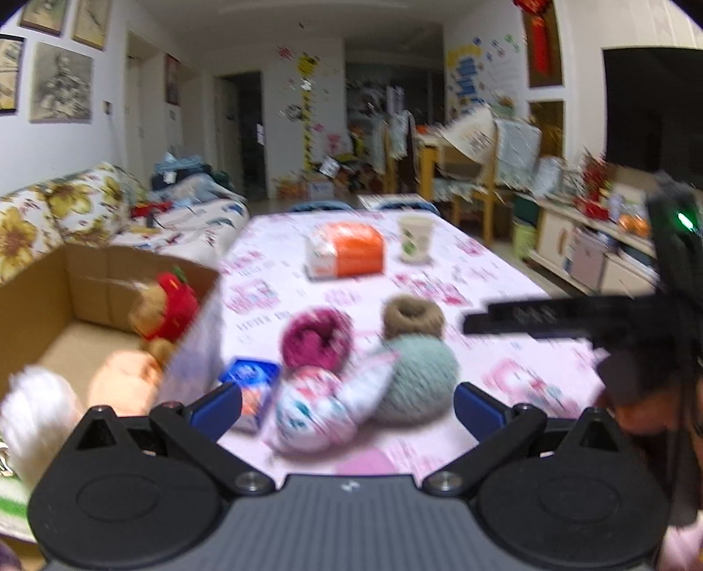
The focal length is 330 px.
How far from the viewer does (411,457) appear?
0.224m

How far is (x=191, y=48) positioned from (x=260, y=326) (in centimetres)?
400.6

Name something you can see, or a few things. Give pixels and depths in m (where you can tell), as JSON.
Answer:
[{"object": "peach ball", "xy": [128, 382], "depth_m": 0.180}, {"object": "magenta yarn roll", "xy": [317, 338], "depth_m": 0.300}, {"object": "brown yarn ring", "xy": [413, 316]}, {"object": "white patterned soft pouch", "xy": [317, 413], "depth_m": 0.217}, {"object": "teal yarn ball", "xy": [418, 378], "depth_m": 0.244}, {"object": "white ball", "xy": [35, 417]}]

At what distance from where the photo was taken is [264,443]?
0.238 meters

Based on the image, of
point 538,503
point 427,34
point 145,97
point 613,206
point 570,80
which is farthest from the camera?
point 427,34

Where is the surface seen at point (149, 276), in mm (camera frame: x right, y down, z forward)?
(-200, -33, 285)

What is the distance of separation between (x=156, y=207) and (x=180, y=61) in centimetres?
221.9

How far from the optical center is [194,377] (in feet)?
0.705

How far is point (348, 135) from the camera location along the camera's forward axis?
3792mm

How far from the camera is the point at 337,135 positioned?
12.360 feet

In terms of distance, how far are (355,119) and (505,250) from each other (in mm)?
3466

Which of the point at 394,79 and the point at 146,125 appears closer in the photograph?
the point at 146,125

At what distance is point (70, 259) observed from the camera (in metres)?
0.255

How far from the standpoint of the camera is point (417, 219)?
577 mm

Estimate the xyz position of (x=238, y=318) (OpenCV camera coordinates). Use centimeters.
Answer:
(-14.5, 1.3, 41.4)

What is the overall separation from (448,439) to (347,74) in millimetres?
5152

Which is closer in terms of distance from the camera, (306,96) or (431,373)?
(431,373)

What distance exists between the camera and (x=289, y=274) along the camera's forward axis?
1.779ft
